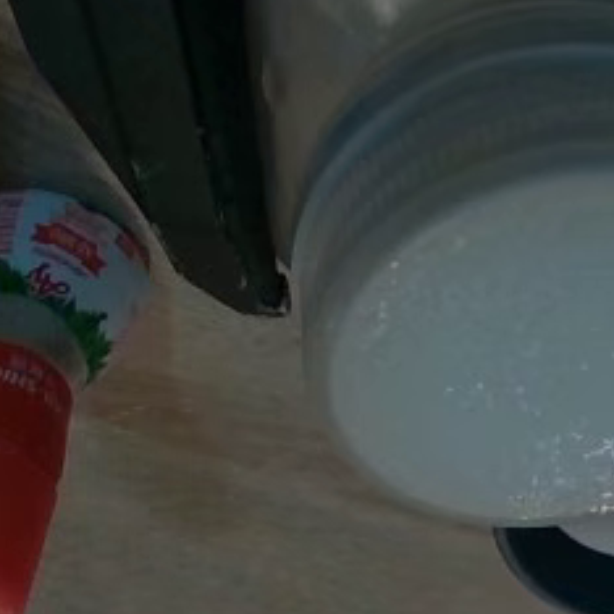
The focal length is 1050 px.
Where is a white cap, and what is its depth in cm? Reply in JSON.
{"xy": [554, 253], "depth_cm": 6.5}
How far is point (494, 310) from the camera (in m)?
0.067
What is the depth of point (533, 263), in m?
0.065
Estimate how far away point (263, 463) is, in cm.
28.2
